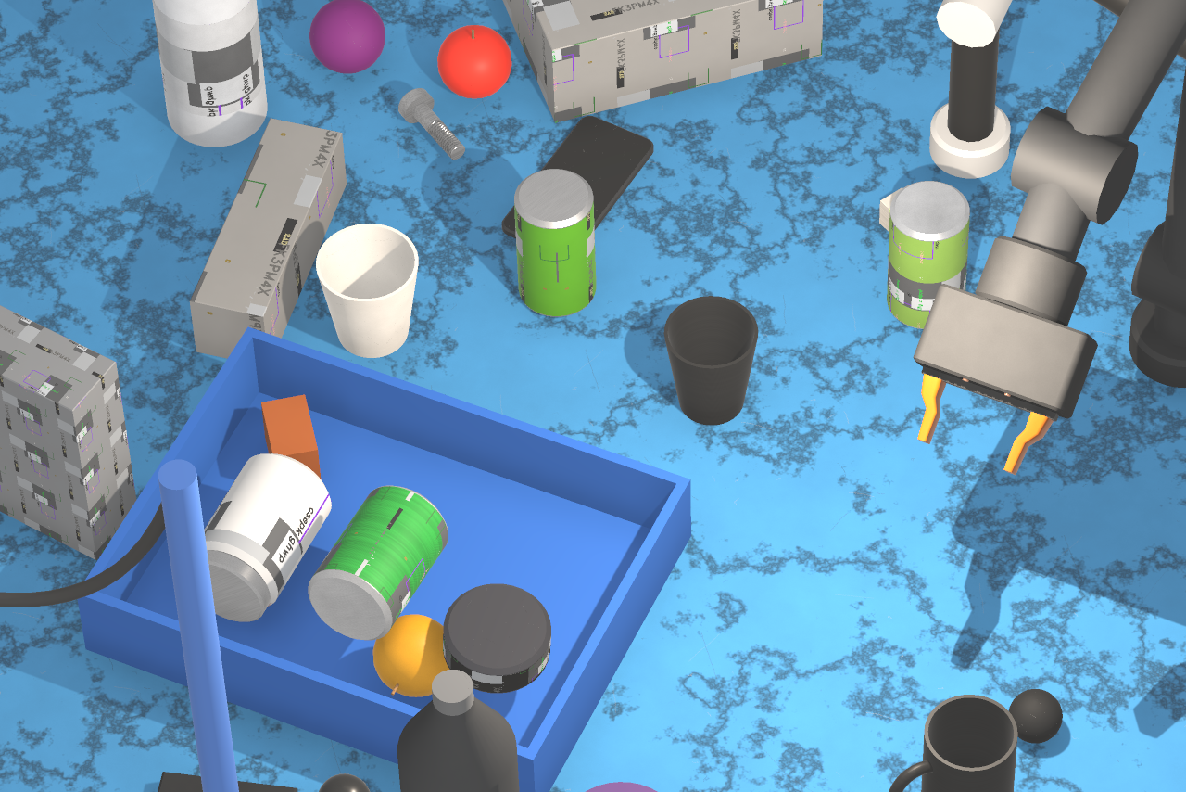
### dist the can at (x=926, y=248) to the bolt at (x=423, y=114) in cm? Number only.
49

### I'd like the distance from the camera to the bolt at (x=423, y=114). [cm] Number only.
441

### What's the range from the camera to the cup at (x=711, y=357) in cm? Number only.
423

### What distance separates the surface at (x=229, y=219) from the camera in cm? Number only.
428

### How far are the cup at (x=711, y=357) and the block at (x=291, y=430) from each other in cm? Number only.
36

